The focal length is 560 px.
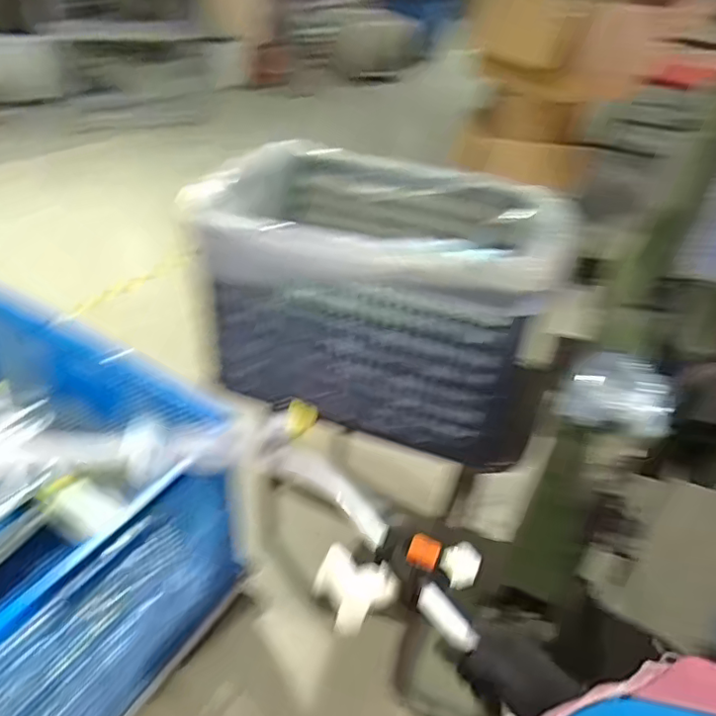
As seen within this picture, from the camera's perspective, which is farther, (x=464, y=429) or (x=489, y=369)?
(x=464, y=429)

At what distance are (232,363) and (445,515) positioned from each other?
3.496 feet

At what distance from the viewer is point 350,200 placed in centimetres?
131.2

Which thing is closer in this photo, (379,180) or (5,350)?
(379,180)

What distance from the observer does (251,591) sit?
1.566 m

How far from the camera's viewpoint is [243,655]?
1.481 metres

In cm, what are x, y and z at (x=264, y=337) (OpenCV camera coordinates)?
(-17.8, -3.9, 107.5)

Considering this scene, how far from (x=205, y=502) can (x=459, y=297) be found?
2.521 feet

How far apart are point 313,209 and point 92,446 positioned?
0.831 meters

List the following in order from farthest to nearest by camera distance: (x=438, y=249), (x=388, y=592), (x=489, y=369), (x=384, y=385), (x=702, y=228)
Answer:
(x=438, y=249) → (x=384, y=385) → (x=489, y=369) → (x=388, y=592) → (x=702, y=228)

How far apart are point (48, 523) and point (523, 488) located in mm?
1392

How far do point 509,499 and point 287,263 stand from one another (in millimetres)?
1295

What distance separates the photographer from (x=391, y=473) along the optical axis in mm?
1874

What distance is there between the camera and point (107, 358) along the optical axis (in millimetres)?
1334

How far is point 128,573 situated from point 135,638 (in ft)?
0.489

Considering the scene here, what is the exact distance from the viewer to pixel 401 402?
106.7 centimetres

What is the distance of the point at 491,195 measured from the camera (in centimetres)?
122.2

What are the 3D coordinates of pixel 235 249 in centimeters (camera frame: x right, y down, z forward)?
(-20.5, -18.1, 94.6)

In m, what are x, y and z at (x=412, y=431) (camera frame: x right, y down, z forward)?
(0.107, 0.143, 1.098)

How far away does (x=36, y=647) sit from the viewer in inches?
40.75

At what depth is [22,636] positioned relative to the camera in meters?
1.015

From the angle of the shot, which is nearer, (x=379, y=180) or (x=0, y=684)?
(x=0, y=684)

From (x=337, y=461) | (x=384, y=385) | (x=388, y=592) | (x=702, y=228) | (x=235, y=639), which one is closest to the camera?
(x=702, y=228)
